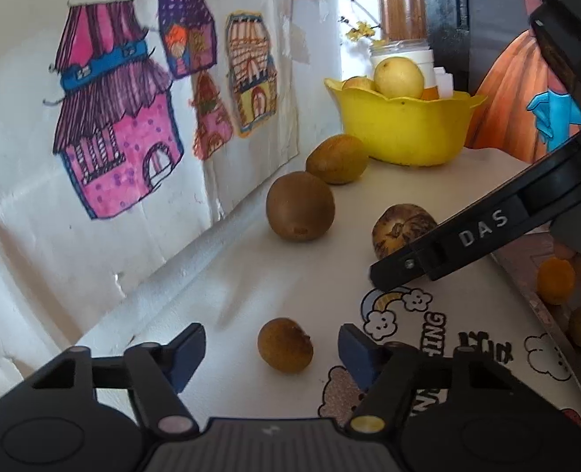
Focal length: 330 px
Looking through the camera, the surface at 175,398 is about 0.07 m away.
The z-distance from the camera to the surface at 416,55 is 0.33 m.
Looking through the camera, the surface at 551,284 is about 0.17 m away.
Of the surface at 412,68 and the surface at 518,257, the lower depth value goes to the surface at 518,257.
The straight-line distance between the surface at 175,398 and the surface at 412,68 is 0.36 m.
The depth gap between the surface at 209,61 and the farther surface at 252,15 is 0.03 m.
